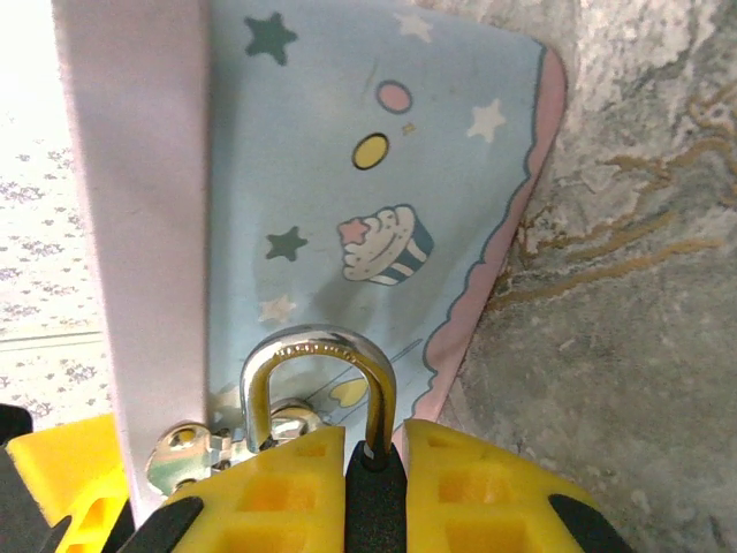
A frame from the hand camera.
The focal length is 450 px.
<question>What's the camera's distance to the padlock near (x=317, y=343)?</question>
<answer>0.073 m</answer>
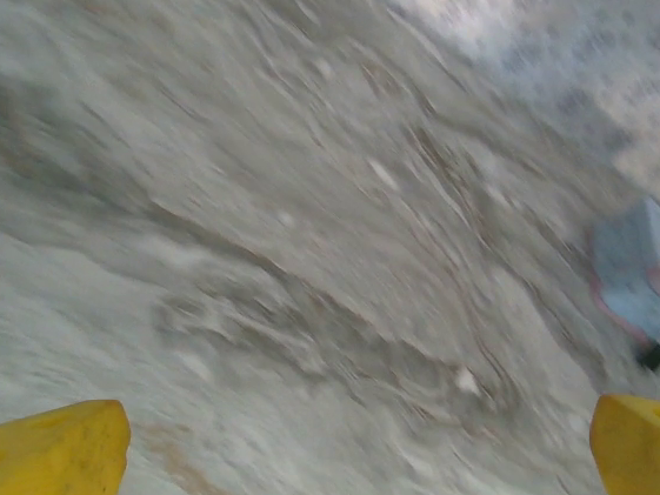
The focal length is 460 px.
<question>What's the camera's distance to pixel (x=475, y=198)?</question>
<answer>0.451 m</answer>
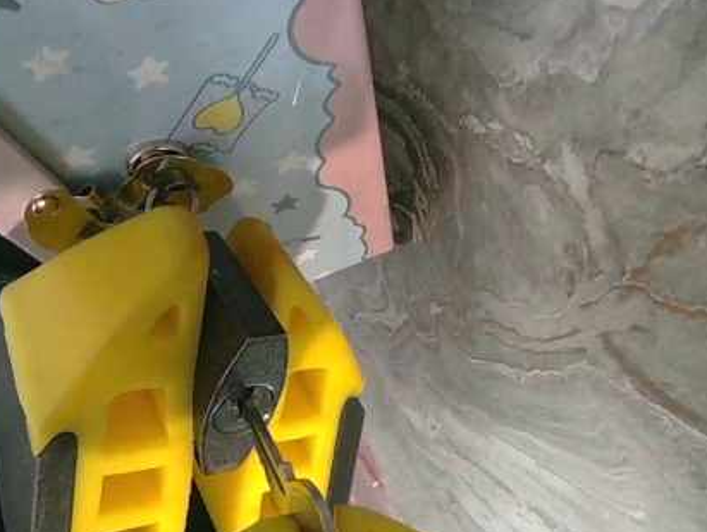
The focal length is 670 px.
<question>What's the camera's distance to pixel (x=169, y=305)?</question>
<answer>0.099 m</answer>
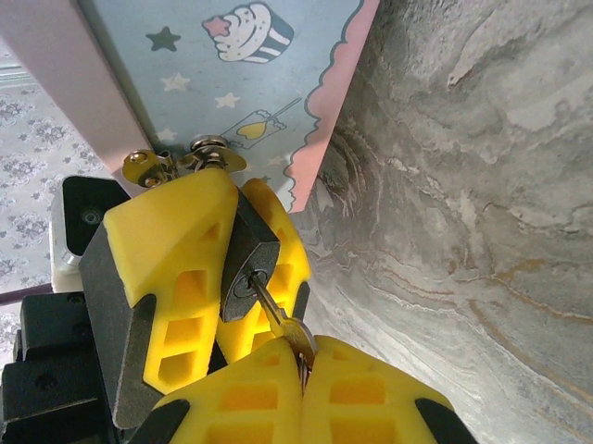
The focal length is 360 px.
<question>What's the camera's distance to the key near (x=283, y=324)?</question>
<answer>0.090 m</answer>
